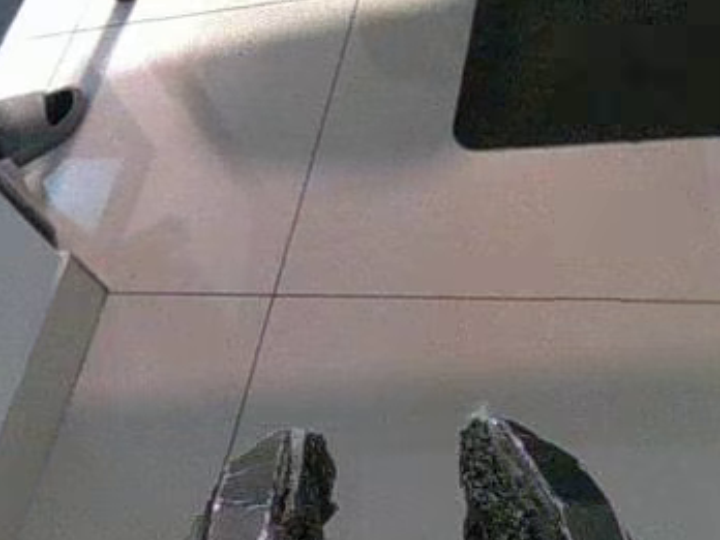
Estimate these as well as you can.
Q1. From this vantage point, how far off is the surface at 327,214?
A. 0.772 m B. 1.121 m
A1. B

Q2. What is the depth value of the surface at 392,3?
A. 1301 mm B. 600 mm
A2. A

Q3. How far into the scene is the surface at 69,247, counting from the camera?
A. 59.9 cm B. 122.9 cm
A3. B

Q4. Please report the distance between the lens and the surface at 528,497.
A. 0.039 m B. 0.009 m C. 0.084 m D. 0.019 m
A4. C

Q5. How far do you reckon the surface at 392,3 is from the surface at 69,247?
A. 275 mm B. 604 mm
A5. B

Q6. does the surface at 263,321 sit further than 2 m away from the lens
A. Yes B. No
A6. B

